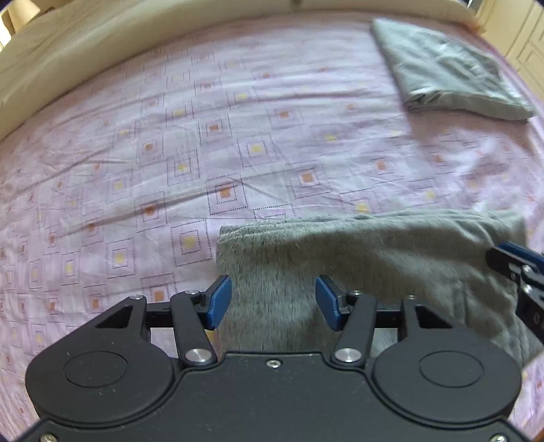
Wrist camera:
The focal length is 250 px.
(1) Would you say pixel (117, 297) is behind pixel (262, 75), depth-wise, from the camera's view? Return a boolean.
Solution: false
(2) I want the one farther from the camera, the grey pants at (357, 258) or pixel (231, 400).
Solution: the grey pants at (357, 258)
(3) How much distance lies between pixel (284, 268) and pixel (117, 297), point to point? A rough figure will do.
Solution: about 17 cm
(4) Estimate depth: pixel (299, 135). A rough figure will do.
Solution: about 25 cm
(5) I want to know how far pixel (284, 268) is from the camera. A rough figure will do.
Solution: about 17 cm
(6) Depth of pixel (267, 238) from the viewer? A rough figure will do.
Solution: about 18 cm
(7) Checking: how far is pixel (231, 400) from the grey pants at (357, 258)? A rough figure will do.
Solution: about 14 cm
